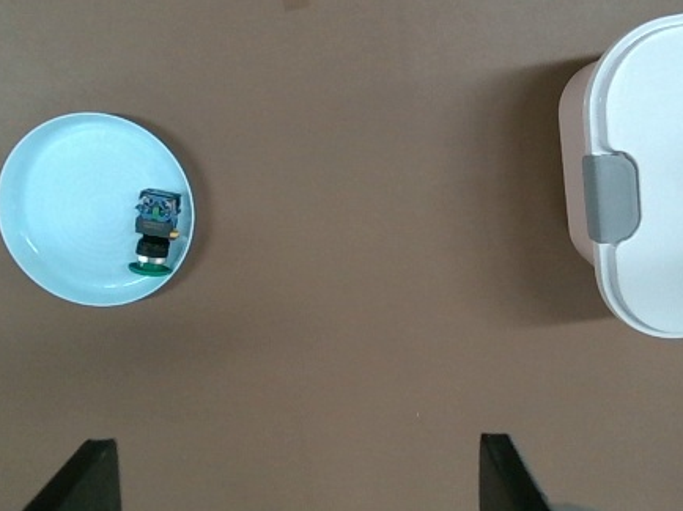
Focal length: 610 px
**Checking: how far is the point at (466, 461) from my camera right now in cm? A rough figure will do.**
~66 cm

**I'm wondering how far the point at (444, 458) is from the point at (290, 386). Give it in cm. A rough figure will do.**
~18 cm

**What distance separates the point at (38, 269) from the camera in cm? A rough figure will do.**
~59 cm

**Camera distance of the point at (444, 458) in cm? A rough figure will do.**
~66 cm

